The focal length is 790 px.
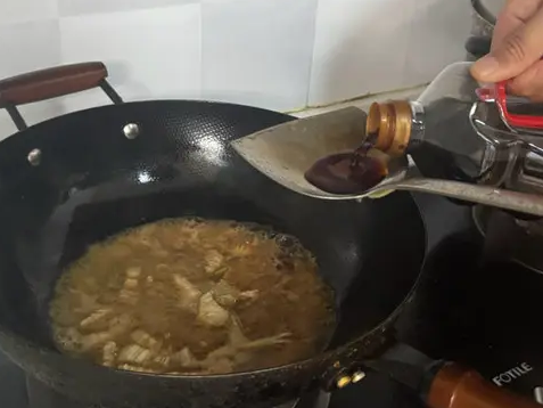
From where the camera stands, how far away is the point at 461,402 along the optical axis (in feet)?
1.78

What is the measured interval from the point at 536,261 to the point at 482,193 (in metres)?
0.36

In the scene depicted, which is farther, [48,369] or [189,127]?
[189,127]

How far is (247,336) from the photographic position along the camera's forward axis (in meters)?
0.69

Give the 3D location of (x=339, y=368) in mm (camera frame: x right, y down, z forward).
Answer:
(46, 111, 538)

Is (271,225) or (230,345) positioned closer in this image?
(230,345)

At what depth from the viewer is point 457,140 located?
2.32 ft

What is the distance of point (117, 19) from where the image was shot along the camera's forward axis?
84 cm

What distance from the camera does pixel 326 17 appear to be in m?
0.97

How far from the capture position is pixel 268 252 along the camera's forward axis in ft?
2.66

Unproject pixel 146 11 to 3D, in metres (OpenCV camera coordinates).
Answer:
(-0.14, -0.21, 0.85)

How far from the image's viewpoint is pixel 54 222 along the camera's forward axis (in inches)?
31.5

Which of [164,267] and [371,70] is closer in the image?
[164,267]

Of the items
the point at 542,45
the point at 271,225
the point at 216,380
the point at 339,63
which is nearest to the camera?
the point at 216,380

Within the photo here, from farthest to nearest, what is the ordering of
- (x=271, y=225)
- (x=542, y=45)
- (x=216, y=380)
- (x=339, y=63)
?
(x=339, y=63) > (x=271, y=225) > (x=542, y=45) > (x=216, y=380)

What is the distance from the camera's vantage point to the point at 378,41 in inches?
40.6

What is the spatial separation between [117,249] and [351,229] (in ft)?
0.78

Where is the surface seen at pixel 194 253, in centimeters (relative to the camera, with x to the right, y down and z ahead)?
(-8, 5, 80)

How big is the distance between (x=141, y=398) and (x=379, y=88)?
27.0 inches

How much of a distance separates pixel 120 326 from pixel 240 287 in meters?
0.12

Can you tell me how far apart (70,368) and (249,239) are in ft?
1.15

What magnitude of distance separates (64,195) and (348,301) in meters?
0.31

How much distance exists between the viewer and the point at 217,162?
880mm
